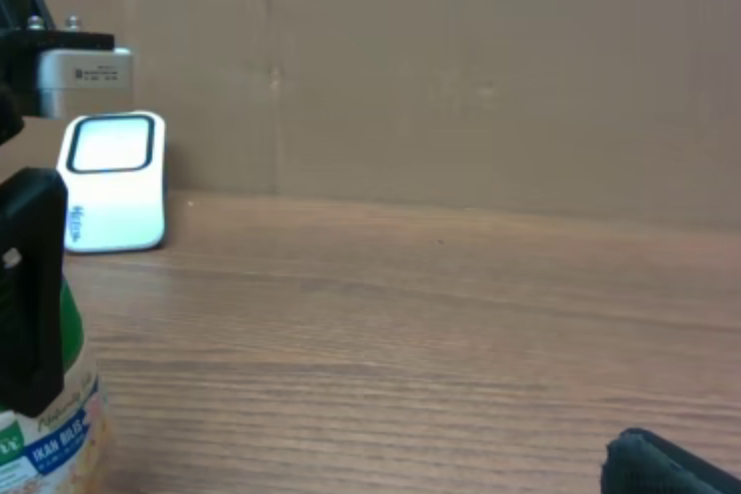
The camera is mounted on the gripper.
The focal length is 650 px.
Question: Which way is the jar located at (27,457) from the gripper, left or right?
[A] right
[B] left
Answer: B

Question: What's the camera's distance to the jar located at (27,457)?
[A] 15.7 cm
[B] 11.2 cm
[C] 22.0 cm
Answer: C

